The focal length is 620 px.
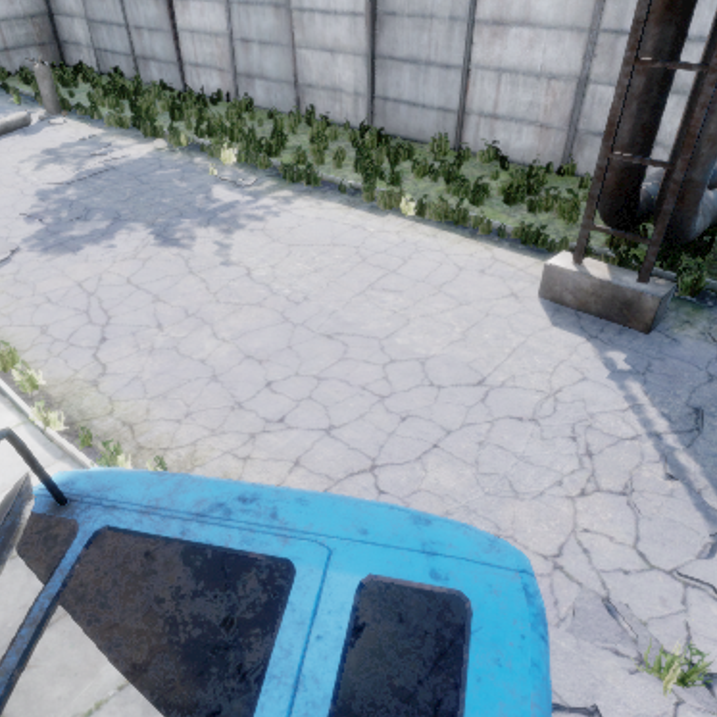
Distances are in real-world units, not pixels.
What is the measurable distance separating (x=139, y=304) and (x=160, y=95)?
14.3 m

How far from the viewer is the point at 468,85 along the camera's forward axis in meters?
16.0

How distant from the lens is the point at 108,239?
12.3 metres

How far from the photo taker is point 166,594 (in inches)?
119

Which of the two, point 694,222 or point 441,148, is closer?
point 694,222

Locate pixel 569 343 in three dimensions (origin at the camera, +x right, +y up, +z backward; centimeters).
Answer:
(299, 15, -919)

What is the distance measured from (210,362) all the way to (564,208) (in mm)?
8012

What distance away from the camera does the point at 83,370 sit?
8.51 m

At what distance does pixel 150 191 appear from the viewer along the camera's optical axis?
48.0 feet

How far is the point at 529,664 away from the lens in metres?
1.64

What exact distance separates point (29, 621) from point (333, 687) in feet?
3.07

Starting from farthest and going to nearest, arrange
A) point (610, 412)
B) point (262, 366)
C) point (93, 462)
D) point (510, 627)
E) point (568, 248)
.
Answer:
point (568, 248)
point (262, 366)
point (610, 412)
point (93, 462)
point (510, 627)

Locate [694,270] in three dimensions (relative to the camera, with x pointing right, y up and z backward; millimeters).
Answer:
(5632, 1388, -11167)

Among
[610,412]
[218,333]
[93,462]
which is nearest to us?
[93,462]

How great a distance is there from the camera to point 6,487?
21.5 feet

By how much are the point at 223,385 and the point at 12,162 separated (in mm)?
12477

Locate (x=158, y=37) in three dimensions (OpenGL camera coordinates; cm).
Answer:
(-716, 1107, -2284)

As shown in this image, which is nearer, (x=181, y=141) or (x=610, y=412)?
(x=610, y=412)

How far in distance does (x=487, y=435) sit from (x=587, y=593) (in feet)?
7.72

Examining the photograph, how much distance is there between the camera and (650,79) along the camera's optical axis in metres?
8.90

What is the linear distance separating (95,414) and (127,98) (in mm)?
18373

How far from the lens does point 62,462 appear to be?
22.7ft

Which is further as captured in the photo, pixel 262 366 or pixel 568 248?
pixel 568 248
